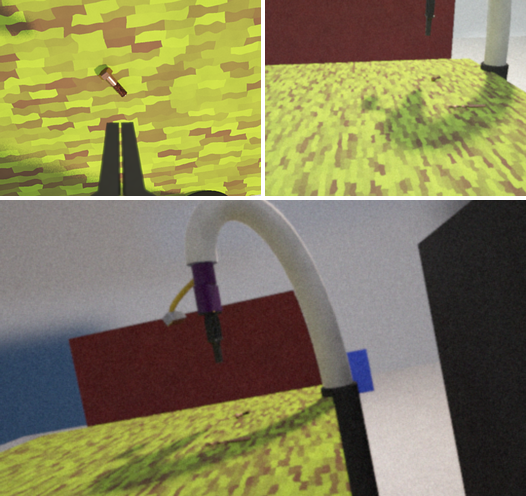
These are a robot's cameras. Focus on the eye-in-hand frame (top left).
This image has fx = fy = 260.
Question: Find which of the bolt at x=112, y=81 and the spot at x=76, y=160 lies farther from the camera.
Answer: The spot at x=76, y=160.

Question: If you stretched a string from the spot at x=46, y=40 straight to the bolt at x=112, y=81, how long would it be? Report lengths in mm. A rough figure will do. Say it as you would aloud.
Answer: Seventy-two millimetres.

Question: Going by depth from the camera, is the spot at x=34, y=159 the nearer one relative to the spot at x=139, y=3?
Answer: No.

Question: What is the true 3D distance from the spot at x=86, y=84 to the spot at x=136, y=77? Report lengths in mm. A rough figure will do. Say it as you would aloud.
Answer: Fifty-one millimetres.

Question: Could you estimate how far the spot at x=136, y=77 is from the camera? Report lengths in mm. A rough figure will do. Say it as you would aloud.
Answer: Two hundred sixty-two millimetres.

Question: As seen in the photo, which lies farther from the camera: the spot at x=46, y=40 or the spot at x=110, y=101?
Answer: The spot at x=110, y=101.

